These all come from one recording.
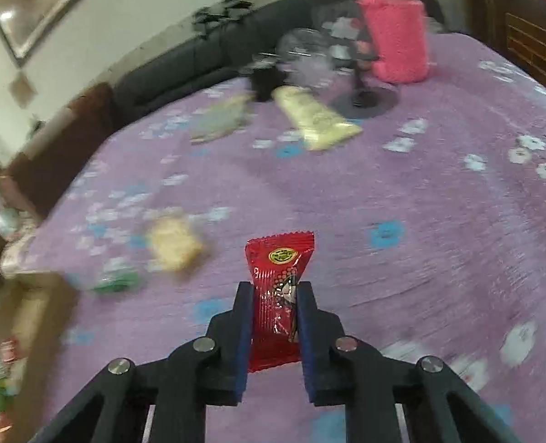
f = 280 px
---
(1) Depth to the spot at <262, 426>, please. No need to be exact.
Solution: From the viewpoint of this photo, the spot at <262, 426> is 12 cm away.
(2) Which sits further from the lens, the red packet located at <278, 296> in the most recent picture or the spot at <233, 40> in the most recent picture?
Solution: Of the pair the spot at <233, 40> in the most recent picture and the red packet located at <278, 296> in the most recent picture, the one farther out is the spot at <233, 40> in the most recent picture.
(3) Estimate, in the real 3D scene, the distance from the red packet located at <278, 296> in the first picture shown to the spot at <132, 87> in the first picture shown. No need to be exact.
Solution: From the red packet located at <278, 296> in the first picture shown to the spot at <132, 87> in the first picture shown it is 166 cm.
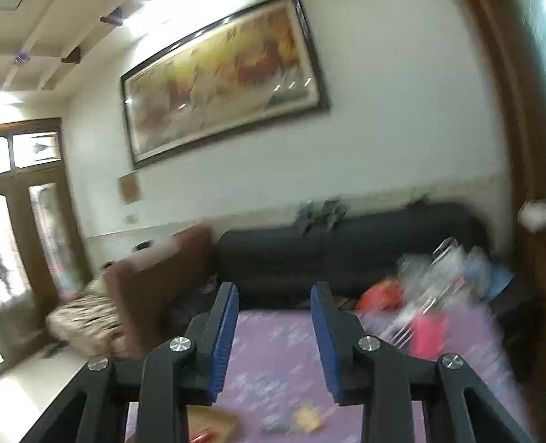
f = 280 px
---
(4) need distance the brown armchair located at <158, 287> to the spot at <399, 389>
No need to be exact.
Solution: Measured point to point, the brown armchair located at <158, 287> and the spot at <399, 389> are 182 cm apart.
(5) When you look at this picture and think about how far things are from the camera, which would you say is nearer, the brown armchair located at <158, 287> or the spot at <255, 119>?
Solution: Comparing the brown armchair located at <158, 287> and the spot at <255, 119>, the smaller distance from the camera belongs to the brown armchair located at <158, 287>.
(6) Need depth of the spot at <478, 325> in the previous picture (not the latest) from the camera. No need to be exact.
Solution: Along the camera's viewing axis, the spot at <478, 325> in the previous picture (not the latest) is 11 cm out.
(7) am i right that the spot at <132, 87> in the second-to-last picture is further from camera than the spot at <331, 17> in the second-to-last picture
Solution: yep
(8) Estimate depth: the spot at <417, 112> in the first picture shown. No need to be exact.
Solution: The scene depth at the spot at <417, 112> in the first picture shown is 24 cm.
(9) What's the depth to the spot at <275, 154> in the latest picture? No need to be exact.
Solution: The spot at <275, 154> in the latest picture is at a depth of 194 cm.
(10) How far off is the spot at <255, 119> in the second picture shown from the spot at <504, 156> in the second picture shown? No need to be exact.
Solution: The real-world distance between the spot at <504, 156> in the second picture shown and the spot at <255, 119> in the second picture shown is approximately 177 cm.
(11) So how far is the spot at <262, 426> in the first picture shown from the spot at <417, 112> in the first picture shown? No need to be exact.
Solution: Straight-line distance, the spot at <262, 426> in the first picture shown to the spot at <417, 112> in the first picture shown: 29 cm.
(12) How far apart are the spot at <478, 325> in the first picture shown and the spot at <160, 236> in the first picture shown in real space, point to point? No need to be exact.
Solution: Measured in 3D, the distance from the spot at <478, 325> in the first picture shown to the spot at <160, 236> in the first picture shown is 25 cm.
